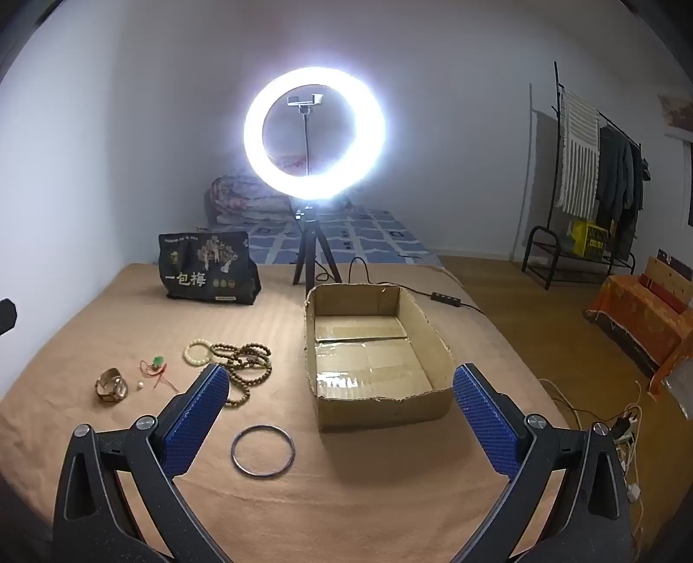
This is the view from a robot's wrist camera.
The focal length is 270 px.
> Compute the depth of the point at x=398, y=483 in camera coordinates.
21.0cm
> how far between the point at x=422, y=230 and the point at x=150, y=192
164.6cm
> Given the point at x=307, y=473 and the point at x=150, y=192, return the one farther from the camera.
The point at x=150, y=192
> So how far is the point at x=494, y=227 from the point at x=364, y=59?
153.8cm
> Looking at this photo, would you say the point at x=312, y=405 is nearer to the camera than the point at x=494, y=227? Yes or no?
Yes
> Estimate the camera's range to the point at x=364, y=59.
123.6cm
